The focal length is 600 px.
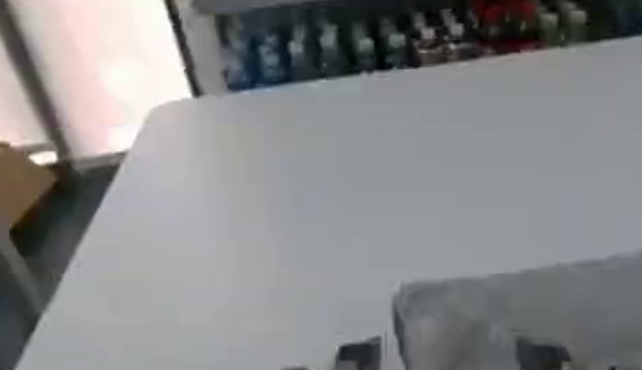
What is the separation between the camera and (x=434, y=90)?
0.573m

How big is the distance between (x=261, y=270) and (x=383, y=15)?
4.083 feet

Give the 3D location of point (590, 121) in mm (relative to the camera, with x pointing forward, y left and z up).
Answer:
(473, -223, 53)

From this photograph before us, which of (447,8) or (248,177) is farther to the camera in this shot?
(447,8)

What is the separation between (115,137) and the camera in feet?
7.140

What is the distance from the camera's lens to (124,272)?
15.96 inches

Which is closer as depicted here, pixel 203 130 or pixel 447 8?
pixel 203 130

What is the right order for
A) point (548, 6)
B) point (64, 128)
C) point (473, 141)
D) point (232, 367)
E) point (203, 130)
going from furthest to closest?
point (64, 128)
point (548, 6)
point (203, 130)
point (473, 141)
point (232, 367)

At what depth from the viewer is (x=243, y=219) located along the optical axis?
0.435m

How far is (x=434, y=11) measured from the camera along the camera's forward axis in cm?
147.0

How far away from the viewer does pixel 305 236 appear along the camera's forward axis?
1.326ft

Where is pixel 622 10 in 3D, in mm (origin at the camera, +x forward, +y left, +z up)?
(1251, -663, 388)

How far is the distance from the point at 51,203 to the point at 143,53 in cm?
57.1

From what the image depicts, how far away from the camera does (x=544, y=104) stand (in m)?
0.511

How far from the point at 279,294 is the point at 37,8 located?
188.2cm

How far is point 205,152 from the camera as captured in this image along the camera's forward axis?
1.754 feet

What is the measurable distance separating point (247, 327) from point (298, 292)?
0.116 feet

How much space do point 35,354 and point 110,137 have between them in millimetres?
1919

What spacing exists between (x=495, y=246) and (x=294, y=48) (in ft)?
3.558

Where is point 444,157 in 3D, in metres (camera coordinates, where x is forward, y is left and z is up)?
(0.463, -0.097, 0.021)

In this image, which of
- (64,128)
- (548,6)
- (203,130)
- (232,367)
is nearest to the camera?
(232,367)

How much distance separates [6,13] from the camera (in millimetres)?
1945
